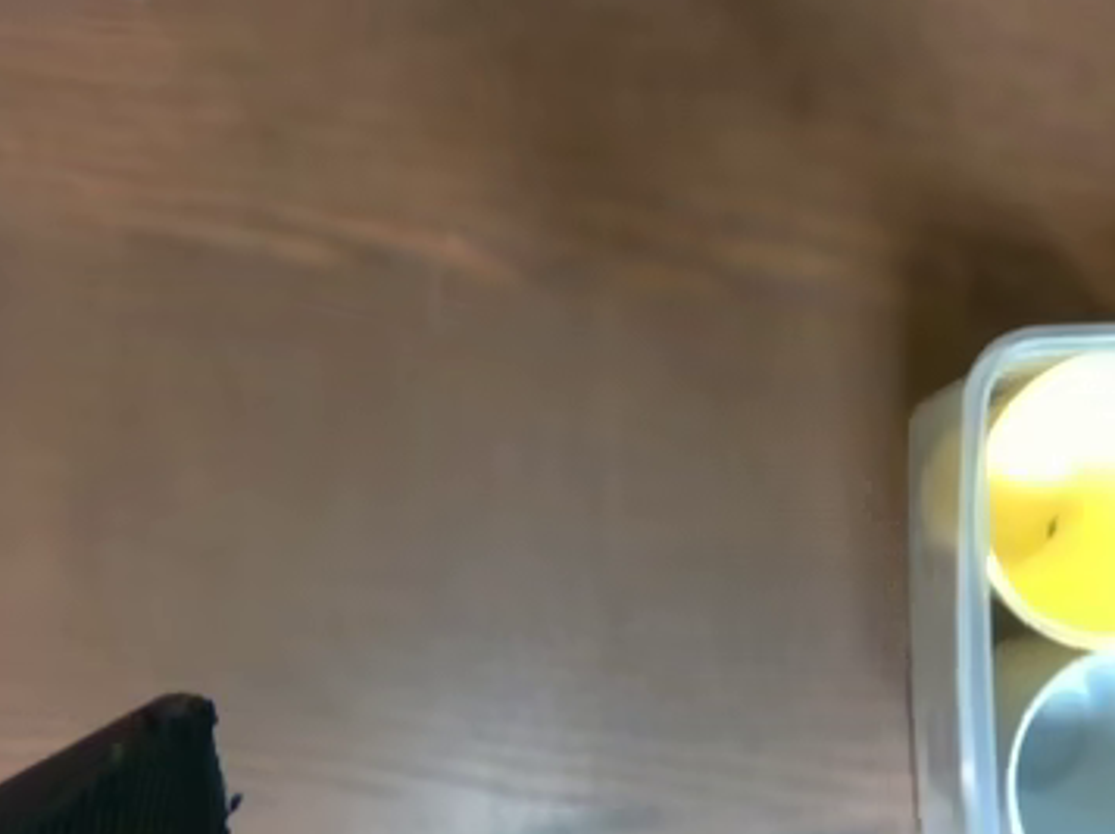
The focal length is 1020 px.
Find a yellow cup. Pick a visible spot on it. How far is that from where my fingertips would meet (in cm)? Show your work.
Where the fingertips would meet: pixel (676, 743), depth ≈ 9.5 cm
Yellow cup: pixel (1104, 445), depth ≈ 32.8 cm
Forward = object depth − fingertip depth = 32.8 − 9.5 = 23.3 cm
Right of the fingertips ≈ 13.6 cm
Down from the fingertips ≈ -1.4 cm
Distance = √(forward² + right² + down²) = √(23.3² + 13.6² + (-1.4)²) = 27.0 cm
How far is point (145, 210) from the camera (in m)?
0.349
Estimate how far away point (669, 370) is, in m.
0.359
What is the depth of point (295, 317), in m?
0.350
